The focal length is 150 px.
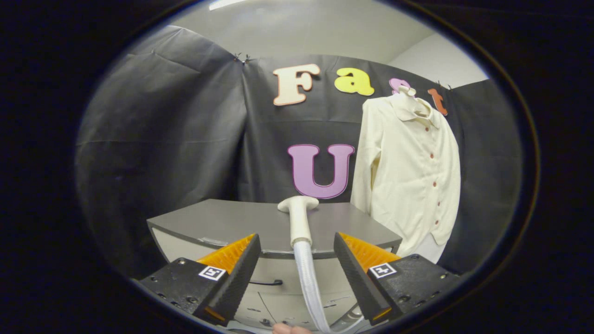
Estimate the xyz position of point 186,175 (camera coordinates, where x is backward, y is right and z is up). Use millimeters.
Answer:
(-434, -408, -9)

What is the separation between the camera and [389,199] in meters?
0.336

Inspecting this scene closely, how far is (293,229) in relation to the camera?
0.715 feet

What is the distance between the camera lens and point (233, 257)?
0.096 m

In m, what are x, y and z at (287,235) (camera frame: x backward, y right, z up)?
(-0.252, -0.022, -0.129)

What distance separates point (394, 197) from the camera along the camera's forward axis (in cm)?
33.6

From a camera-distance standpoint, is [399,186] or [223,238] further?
[399,186]

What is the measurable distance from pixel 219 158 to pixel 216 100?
315 mm

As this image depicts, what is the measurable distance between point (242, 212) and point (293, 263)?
0.241m

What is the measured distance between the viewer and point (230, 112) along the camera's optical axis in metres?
0.601

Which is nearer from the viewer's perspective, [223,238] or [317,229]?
[223,238]

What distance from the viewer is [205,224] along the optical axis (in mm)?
261

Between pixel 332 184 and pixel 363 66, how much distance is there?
93.1cm

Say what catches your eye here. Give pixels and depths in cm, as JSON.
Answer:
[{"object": "grey table", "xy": [222, 222], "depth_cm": 28.8}, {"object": "steamer", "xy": [299, 218], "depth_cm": 25.5}, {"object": "shirt", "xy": [408, 176], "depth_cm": 34.1}]

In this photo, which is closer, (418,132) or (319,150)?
(418,132)

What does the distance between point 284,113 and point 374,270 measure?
781 mm

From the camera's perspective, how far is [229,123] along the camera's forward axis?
59.0cm

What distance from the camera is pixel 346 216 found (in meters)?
0.353
